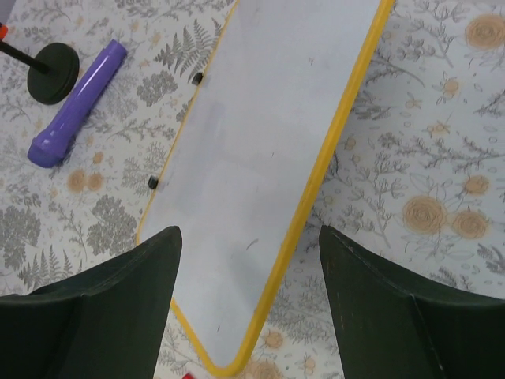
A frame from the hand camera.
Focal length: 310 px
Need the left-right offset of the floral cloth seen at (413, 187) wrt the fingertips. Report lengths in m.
0.17 m right
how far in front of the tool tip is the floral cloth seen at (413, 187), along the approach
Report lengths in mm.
about 129 mm
